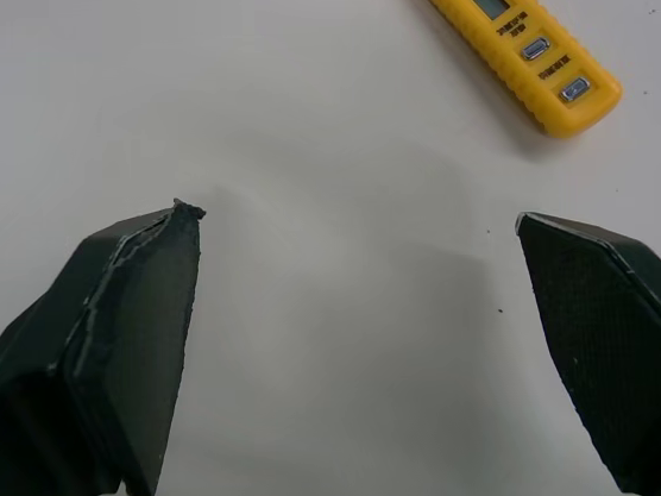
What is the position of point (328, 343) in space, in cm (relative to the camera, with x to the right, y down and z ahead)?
(0.0, 2.1, 10.2)

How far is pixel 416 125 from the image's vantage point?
0.396ft

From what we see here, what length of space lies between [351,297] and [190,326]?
0.04 meters

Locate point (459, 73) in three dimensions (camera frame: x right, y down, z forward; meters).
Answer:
(0.035, -0.047, 0.125)

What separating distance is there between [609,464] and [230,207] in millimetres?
91

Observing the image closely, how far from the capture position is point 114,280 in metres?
0.06

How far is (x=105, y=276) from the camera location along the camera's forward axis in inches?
2.44

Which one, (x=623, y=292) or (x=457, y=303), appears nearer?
(x=623, y=292)

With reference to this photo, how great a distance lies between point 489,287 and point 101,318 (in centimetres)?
7.8

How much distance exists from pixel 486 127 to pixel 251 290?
7.2cm

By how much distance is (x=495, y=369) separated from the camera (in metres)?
0.10

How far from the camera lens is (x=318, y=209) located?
11.4 centimetres

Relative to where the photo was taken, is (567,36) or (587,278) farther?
(567,36)

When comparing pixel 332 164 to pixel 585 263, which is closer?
pixel 585 263

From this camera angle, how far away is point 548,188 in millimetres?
112

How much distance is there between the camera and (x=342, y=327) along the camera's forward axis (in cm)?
10.3

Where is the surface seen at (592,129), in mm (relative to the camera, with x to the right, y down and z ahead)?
(66, -30, 115)

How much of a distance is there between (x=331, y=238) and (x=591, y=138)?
0.07m

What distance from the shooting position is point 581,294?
75 millimetres

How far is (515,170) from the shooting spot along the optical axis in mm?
114
